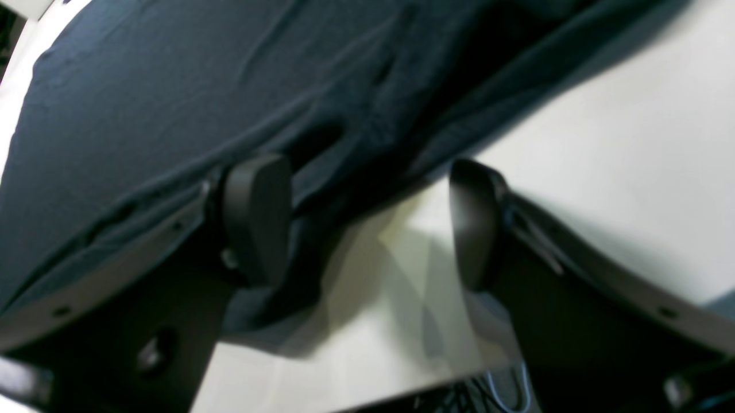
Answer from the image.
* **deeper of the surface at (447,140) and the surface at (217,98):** surface at (217,98)
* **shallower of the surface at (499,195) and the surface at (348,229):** surface at (499,195)
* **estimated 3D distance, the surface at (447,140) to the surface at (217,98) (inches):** 6.0
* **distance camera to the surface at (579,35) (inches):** 4.5
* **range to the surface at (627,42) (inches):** 4.3
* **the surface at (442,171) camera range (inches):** 5.0
